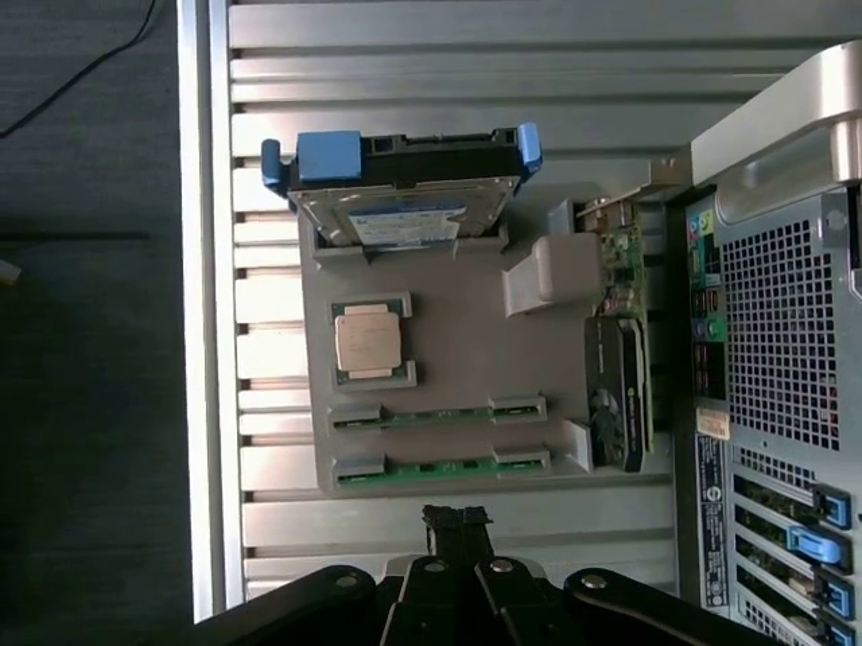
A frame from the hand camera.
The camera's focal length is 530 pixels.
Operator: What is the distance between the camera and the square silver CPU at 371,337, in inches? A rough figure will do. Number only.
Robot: 14
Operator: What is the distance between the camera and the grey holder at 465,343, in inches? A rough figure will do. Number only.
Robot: 15
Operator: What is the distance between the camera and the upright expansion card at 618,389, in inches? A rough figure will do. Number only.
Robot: 12
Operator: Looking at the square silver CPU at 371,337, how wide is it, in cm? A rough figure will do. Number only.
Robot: 4
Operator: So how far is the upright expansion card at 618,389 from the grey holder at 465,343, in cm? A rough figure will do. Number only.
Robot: 11
